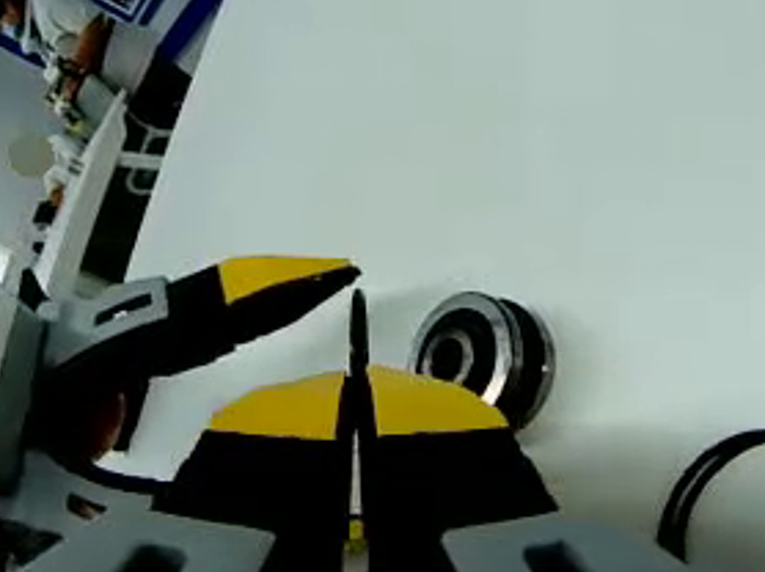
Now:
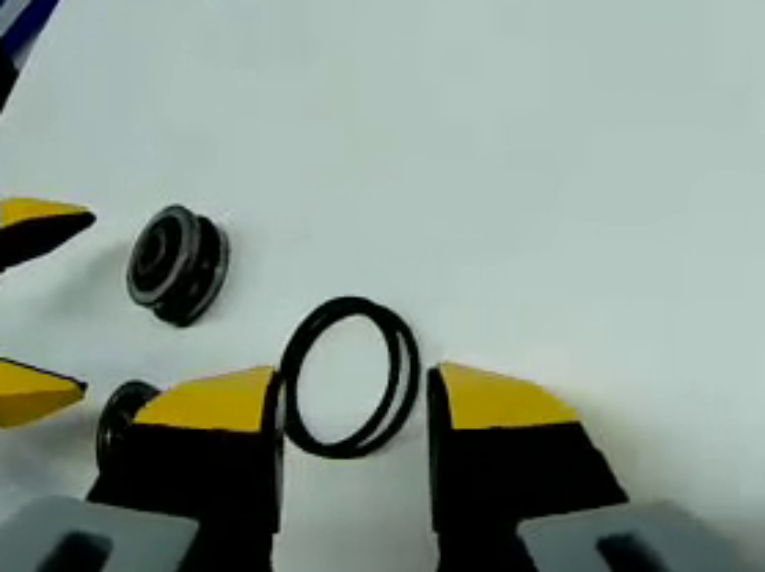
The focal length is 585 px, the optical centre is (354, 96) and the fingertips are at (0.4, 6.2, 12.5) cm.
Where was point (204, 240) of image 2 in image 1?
[527, 337]
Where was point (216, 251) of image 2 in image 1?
[541, 349]
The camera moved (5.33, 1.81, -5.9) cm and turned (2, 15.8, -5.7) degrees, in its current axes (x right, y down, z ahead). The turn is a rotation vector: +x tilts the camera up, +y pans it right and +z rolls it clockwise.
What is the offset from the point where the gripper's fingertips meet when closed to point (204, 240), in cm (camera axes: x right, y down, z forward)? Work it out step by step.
Same point in image 1: (527, 337)
Lens distortion: too large to triangulate
Depth ≈ 19.9 cm
Right of the camera ≈ -5.3 cm
Down from the camera ≈ 5.1 cm
Offset = (right, down, depth) - fingertips = (-5.3, 5.1, 19.9) - (0.4, 6.2, 12.5) = (-5.7, -1.1, 7.4) cm
Is that point where the fingertips would close? no
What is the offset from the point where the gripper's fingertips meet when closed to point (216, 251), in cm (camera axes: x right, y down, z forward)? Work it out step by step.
Same point in image 1: (541, 349)
Lens distortion: too large to triangulate
Depth ≈ 20.0 cm
Right of the camera ≈ -5.0 cm
Down from the camera ≈ 5.5 cm
Offset = (right, down, depth) - fingertips = (-5.0, 5.5, 20.0) - (0.4, 6.2, 12.5) = (-5.4, -0.7, 7.5) cm
Is that point where the fingertips would close? no
